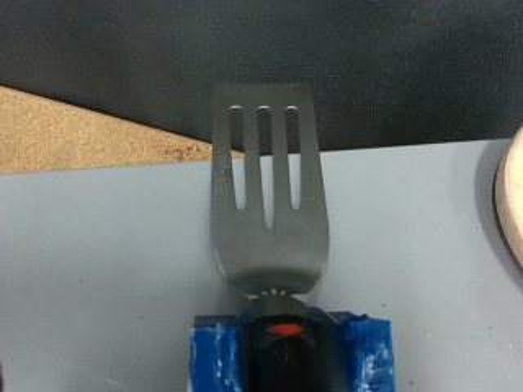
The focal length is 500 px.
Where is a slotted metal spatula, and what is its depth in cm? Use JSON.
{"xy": [275, 263], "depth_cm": 17.0}
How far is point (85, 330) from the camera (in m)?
0.159
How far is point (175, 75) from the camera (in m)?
0.426
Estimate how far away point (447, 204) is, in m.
0.192
